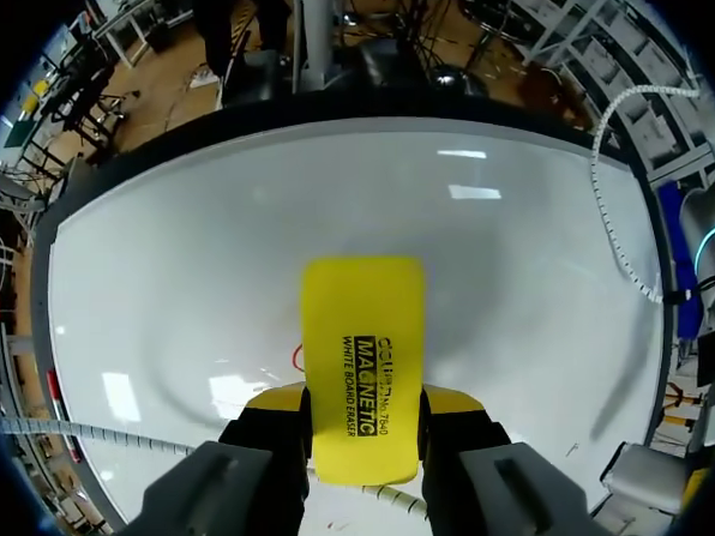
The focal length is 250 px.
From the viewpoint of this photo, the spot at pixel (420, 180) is sixteen centimetres away.
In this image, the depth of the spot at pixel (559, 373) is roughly fifteen centimetres.
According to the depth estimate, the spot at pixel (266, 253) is fifteen centimetres from the camera.
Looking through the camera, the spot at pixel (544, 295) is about sixteen centimetres away.
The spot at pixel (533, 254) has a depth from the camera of sixteen centimetres.
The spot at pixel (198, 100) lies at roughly one hundred one centimetres from the camera.
